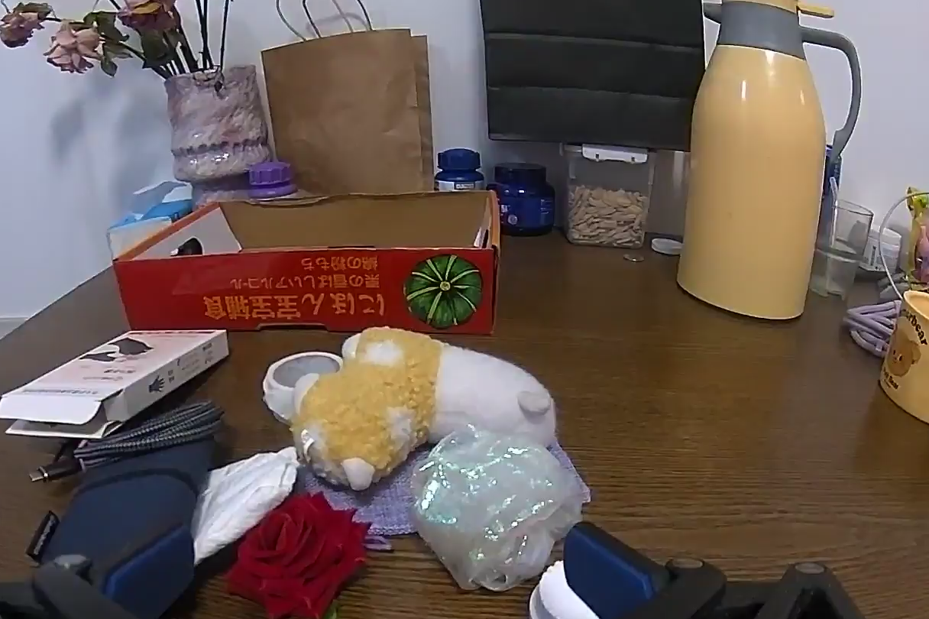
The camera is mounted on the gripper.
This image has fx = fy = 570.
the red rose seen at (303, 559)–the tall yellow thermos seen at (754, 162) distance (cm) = 46.8
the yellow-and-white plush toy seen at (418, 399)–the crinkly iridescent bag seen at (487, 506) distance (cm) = 8.5
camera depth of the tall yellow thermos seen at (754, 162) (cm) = 38.0
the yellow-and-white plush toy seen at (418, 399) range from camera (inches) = 11.0
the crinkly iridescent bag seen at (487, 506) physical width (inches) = 2.5
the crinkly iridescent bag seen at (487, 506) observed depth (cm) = 20.6
